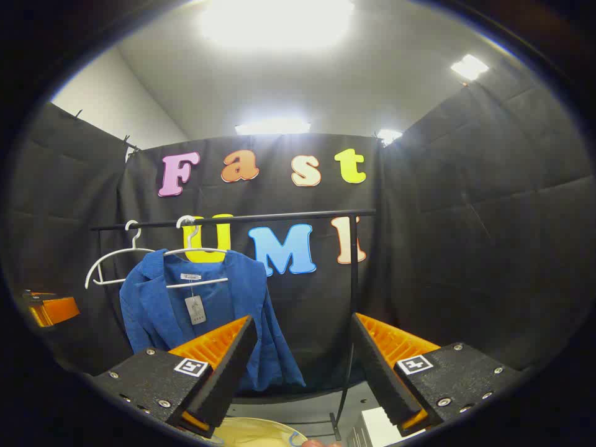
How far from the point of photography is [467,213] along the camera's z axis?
0.56m

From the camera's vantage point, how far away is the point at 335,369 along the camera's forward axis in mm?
872

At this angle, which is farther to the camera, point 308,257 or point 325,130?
point 325,130

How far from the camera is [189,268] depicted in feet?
1.45

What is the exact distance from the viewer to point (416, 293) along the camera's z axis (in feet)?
2.48

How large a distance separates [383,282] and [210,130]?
3238 millimetres

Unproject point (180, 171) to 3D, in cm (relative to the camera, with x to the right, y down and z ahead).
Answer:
(-73.9, -37.4, 105.8)

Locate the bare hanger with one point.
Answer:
(115, 263)

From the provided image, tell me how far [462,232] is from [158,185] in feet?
5.35

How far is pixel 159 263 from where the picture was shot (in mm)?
345

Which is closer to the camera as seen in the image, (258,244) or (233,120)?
(258,244)

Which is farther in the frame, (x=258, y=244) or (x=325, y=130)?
(x=325, y=130)

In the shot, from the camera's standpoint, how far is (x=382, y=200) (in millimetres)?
1114

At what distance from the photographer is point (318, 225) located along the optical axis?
1074 millimetres

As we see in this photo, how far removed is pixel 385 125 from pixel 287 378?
3.34 metres

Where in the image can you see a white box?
[380, 429]

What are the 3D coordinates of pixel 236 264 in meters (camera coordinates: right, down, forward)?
(-0.160, 0.118, 0.484)

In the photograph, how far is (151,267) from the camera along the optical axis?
32.8cm

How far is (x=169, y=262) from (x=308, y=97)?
260.0cm
